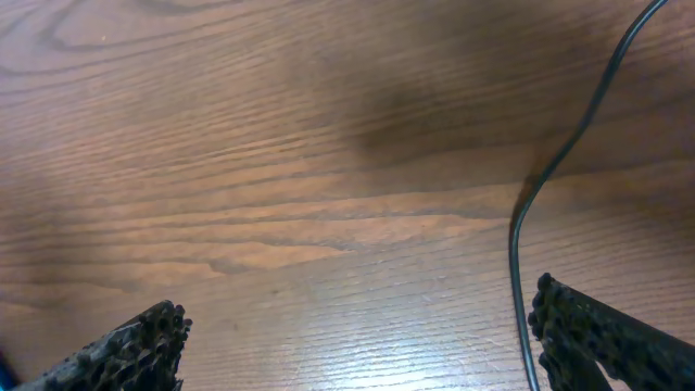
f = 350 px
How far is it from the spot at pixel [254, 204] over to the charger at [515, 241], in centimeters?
17.3 cm
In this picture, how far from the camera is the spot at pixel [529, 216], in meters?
0.209 m
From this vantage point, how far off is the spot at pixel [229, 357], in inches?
9.5 in
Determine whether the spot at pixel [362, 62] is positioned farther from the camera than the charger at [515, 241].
Yes
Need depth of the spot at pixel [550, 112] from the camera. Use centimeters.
21.5 cm
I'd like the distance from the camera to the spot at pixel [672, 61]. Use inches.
8.0 in
